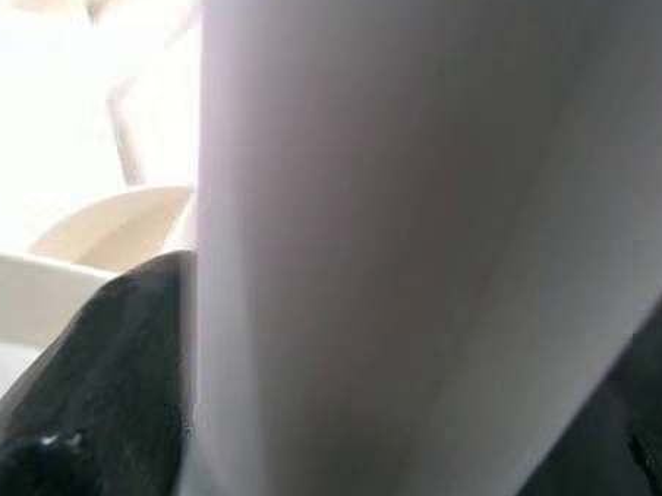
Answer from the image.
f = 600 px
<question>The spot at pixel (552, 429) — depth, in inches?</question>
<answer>2.9 in.</answer>
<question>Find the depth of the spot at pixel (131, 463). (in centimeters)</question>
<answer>6.4 cm.</answer>
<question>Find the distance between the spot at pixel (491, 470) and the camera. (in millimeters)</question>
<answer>66 mm.</answer>
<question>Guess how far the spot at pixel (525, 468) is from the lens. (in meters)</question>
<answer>0.072 m.</answer>
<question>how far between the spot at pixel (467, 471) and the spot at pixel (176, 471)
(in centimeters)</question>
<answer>3.4 cm.</answer>
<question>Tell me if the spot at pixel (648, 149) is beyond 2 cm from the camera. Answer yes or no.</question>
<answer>Yes.</answer>
